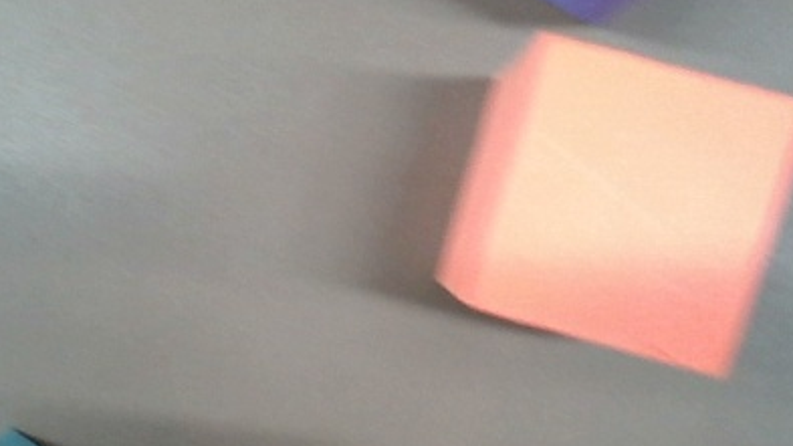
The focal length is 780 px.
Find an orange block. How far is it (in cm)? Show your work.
Position in the image: (632, 180)
Edge pixels: (584, 339), (663, 63)
Apparent span = √((663 − 584)² + (339 − 63)²) = 287 px
Physical span ≈ 6.2 cm
Distance from the camera = focal length × physical span ÷ apparent span = 780 × 6.2 ÷ 287 = 16.9 cm
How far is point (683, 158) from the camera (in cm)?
16.8
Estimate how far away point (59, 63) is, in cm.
23.6
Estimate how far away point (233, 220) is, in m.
0.238
